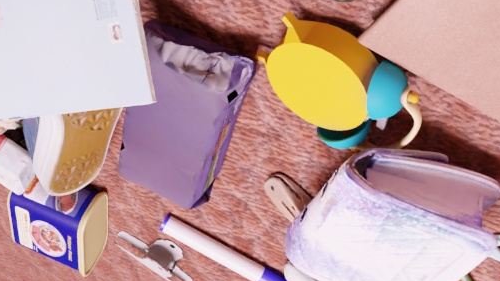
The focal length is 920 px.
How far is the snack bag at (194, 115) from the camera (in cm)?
77.7
